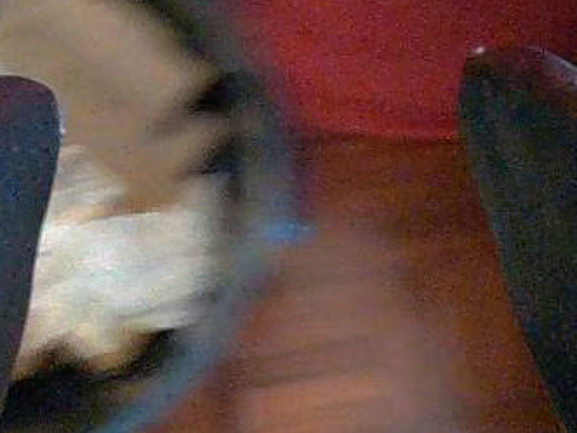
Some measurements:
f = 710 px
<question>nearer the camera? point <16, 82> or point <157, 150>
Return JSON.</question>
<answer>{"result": "point <16, 82>"}</answer>
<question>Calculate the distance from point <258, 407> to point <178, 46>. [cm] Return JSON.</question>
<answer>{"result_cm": 30.9}</answer>
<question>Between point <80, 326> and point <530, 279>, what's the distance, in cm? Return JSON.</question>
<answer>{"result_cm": 35.7}</answer>
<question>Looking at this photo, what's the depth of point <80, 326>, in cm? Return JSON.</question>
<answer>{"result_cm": 40.3}</answer>
